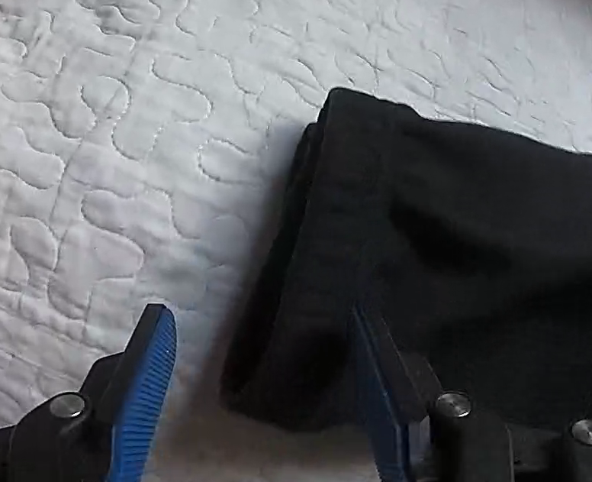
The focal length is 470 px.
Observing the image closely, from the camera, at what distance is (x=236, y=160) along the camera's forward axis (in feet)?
0.589

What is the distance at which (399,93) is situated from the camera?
0.699 feet

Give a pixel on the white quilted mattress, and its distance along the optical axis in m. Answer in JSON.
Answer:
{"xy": [100, 90], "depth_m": 0.173}

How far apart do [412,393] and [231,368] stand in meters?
0.096

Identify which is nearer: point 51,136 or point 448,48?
point 51,136

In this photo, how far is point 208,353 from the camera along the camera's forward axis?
0.169 m

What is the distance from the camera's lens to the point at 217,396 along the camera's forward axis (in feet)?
0.555

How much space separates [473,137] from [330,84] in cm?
6.8

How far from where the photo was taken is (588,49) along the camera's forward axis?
0.276 m

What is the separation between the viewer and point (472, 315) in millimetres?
168

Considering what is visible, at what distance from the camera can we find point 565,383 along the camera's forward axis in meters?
0.178

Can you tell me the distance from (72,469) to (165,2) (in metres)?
0.202

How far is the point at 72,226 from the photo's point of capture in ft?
0.524

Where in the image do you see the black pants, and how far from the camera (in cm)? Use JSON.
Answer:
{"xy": [512, 273], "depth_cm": 17.0}

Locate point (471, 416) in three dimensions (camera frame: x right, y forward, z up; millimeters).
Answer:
(31, 76, -32)

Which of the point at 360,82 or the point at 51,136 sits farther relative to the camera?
the point at 360,82

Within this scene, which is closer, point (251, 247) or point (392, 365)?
point (392, 365)

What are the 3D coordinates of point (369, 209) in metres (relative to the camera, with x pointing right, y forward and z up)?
(0.025, 0.158, 0.010)

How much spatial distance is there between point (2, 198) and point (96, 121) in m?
0.049
